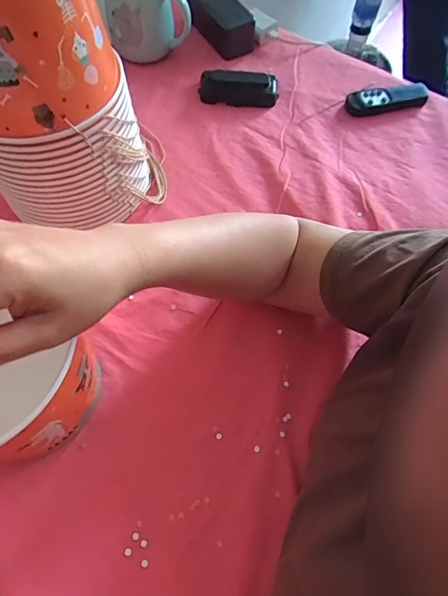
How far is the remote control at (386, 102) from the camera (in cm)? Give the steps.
Edge pixels: (344, 106), (428, 92)
True size across the view: about 12.0 cm
Size in the image = sqrt((428 - 344)^2 + (106 - 92)^2) = 85 px
Focal length: about 400 px
Distance = focal length * true size / size in the image = 400 * 12.0 / 85 = 56.5 cm
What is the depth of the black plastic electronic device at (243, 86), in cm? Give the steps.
Edge pixels: (198, 88), (278, 92)
True size across the view: about 11.0 cm
Size in the image = sqrt((278 - 198)^2 + (92 - 88)^2) = 80 px
Distance = focal length * true size / size in the image = 400 * 11.0 / 80 = 55.0 cm
